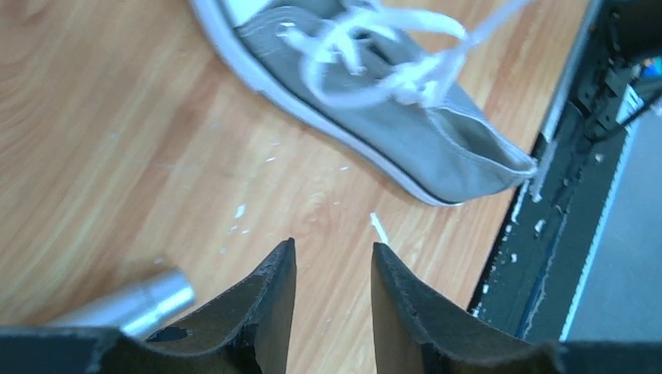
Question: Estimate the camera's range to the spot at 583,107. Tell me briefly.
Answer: About 425mm.

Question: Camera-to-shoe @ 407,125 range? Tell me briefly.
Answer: 283mm, roughly.

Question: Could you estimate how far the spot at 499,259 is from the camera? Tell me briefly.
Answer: The camera is 381mm from the spot at 499,259.

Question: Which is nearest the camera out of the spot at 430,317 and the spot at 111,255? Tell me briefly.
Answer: The spot at 430,317 is closest.

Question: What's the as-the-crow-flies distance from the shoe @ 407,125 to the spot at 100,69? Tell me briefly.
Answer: Around 182mm.

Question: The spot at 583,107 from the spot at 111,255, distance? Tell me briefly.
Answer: approx 431mm

